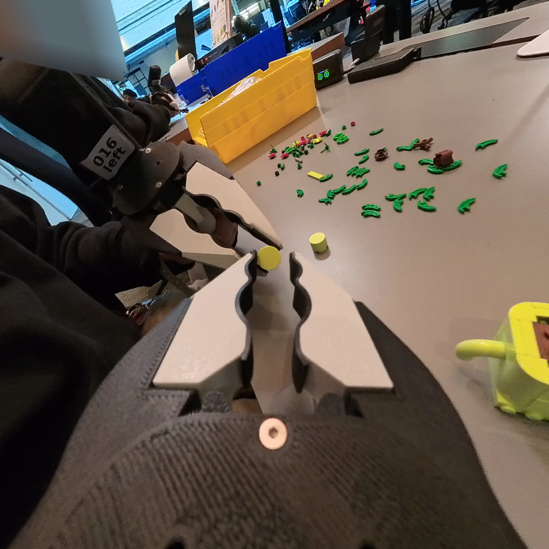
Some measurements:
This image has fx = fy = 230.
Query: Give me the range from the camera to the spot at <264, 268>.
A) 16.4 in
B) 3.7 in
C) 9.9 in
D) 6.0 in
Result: D) 6.0 in
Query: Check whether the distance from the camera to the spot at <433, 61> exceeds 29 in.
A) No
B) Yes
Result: A) No
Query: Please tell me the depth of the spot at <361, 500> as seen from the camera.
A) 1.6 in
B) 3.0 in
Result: A) 1.6 in
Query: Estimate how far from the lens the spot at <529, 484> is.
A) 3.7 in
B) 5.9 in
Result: A) 3.7 in
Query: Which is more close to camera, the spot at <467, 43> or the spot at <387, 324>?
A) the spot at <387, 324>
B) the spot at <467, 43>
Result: A) the spot at <387, 324>
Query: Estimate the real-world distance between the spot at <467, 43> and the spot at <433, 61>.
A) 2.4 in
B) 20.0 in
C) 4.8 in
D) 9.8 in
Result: A) 2.4 in
